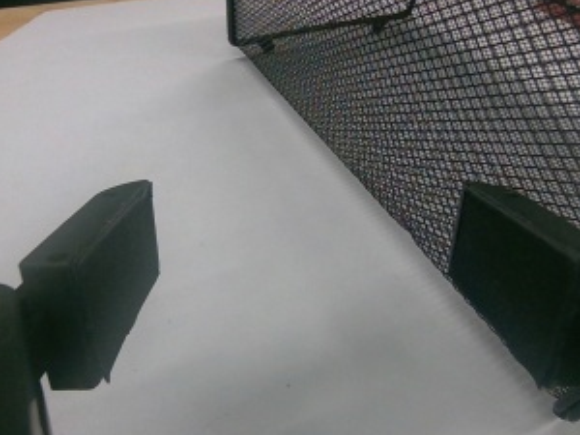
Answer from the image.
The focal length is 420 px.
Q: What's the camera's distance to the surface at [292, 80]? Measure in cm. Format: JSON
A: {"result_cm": 30.1}
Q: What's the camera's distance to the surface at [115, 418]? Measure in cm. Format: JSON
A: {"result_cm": 13.9}
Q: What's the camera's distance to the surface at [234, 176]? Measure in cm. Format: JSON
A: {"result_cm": 22.9}
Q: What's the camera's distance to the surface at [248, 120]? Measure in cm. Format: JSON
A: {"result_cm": 26.7}
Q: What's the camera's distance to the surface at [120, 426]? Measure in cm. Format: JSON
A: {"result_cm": 13.8}
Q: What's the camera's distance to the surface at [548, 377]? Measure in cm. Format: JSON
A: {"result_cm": 8.0}
